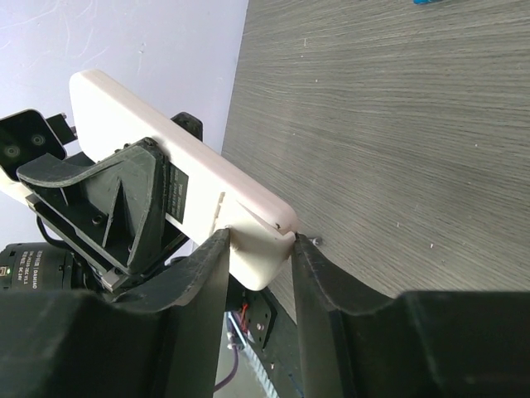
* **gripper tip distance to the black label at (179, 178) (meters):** 0.04
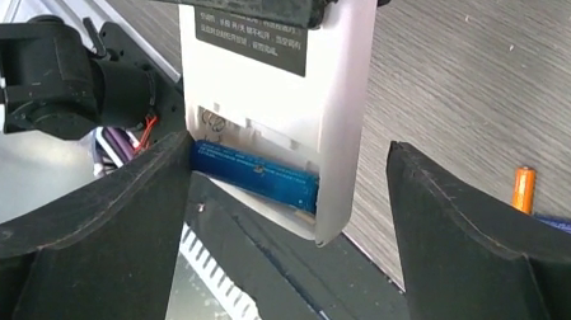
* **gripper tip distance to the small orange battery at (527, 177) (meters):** 0.20
